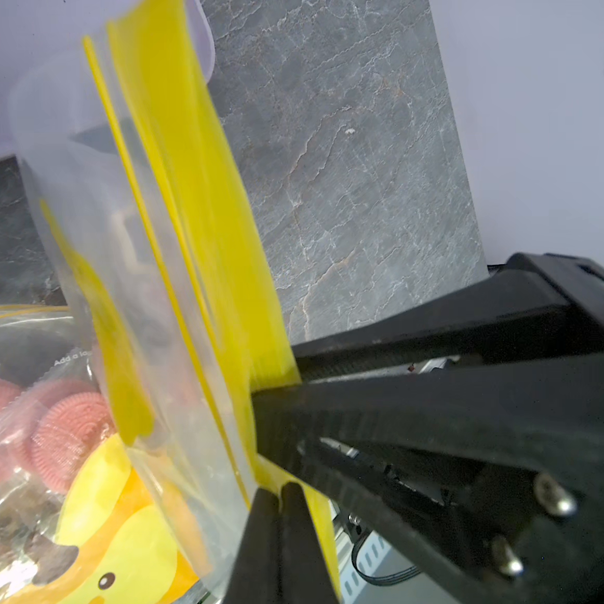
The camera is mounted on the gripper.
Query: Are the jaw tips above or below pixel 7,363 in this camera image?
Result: below
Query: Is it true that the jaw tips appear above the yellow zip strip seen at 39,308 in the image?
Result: no
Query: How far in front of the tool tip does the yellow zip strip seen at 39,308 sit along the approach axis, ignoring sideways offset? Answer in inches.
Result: ~4.3 inches
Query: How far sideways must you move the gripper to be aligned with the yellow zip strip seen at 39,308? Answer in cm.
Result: 12.7 centimeters left
